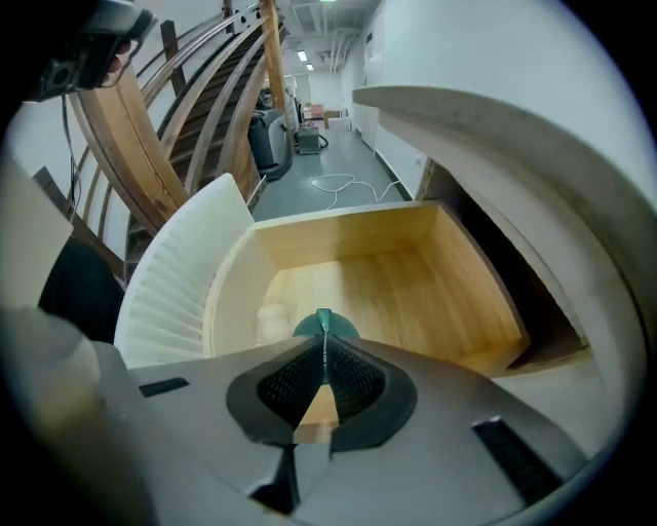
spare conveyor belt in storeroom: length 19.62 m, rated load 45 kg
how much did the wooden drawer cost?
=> Can't tell the price of the drawer from a photo.
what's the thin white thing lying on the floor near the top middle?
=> a white cable
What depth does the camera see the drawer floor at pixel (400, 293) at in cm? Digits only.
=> 24.3
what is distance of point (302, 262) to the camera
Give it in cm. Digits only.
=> 27.1
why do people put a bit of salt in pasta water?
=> It seasons the pasta as it cooks.
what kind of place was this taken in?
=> indoor hallway with a grey floor and stairs
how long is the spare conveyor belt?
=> The spare conveyor belt is 19.62 m long.
